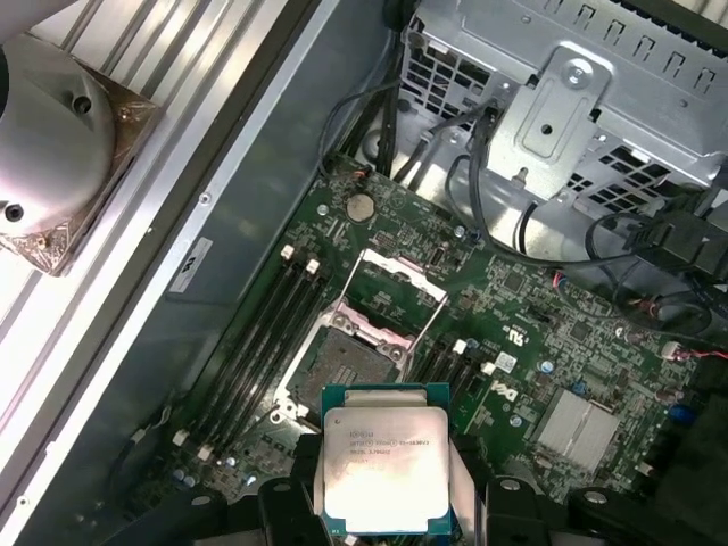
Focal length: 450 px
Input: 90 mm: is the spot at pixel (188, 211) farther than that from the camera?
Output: yep
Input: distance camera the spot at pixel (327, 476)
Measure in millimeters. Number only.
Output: 154
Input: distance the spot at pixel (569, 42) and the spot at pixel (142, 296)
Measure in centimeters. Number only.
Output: 25.9
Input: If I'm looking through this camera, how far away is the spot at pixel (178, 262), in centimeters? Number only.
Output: 18.0
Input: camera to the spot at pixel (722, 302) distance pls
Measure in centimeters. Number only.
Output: 25.8
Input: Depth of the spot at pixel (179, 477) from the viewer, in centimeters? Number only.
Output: 31.1
